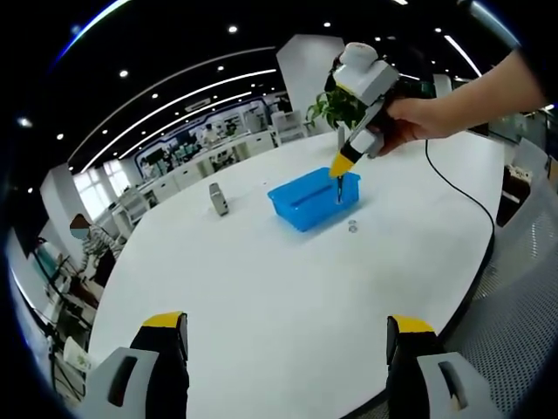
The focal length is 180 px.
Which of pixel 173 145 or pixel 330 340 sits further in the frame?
pixel 173 145

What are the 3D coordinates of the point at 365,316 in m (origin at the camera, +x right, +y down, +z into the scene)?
(0.086, 0.100, 0.176)

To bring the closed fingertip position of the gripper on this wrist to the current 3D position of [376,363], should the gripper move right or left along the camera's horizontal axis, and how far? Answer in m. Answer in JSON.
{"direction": "right", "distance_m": 0.082}

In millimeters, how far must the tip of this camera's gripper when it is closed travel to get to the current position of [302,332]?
91

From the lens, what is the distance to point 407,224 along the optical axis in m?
0.268

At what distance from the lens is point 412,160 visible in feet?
1.567

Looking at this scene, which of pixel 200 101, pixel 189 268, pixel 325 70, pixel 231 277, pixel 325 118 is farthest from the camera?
pixel 200 101

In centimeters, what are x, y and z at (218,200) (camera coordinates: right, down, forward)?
(-18.5, -6.9, 45.4)

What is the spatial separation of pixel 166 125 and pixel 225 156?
8.174 feet

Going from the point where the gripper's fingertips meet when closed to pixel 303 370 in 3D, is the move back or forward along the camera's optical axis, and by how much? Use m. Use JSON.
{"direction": "forward", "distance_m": 0.029}

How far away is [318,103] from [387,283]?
2.389 feet

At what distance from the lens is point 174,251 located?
39.9 centimetres

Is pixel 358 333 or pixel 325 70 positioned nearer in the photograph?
pixel 358 333

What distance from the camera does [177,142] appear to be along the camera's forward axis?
427.7cm

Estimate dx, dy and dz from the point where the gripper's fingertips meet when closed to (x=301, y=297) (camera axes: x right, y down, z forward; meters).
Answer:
(0.012, 0.032, 0.108)

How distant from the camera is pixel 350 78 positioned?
0.154 metres

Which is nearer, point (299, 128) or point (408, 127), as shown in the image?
point (408, 127)

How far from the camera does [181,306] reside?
25.0 cm

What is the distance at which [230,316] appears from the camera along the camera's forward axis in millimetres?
221

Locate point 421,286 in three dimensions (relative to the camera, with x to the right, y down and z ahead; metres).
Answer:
(0.165, 0.075, 0.176)

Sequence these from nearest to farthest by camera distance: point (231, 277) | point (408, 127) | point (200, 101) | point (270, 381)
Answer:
point (270, 381), point (408, 127), point (231, 277), point (200, 101)

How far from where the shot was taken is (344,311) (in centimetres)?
19.0

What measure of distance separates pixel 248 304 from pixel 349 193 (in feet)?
0.886

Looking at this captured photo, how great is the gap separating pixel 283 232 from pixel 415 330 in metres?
0.289

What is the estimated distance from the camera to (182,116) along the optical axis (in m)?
4.020

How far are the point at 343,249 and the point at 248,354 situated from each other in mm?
199

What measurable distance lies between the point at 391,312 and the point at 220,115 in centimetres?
583.6
